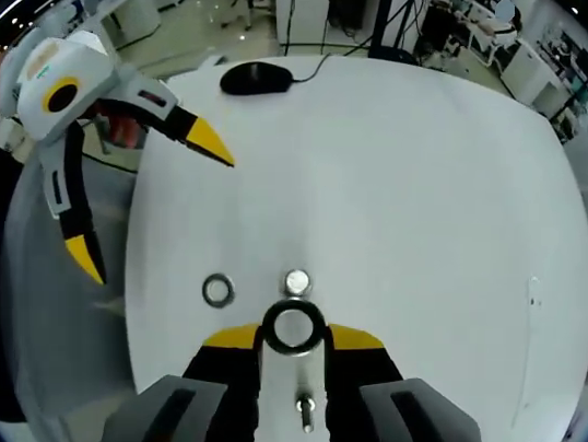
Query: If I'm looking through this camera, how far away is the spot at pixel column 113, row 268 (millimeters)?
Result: Approx. 222 mm
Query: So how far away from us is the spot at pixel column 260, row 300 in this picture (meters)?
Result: Approx. 0.221 m
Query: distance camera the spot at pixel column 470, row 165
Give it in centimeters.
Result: Approx. 27.7 cm
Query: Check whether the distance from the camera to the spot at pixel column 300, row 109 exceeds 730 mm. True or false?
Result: False
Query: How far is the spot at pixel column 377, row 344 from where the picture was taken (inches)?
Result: Approx. 3.2 in
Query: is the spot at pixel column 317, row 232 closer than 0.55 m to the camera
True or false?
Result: True
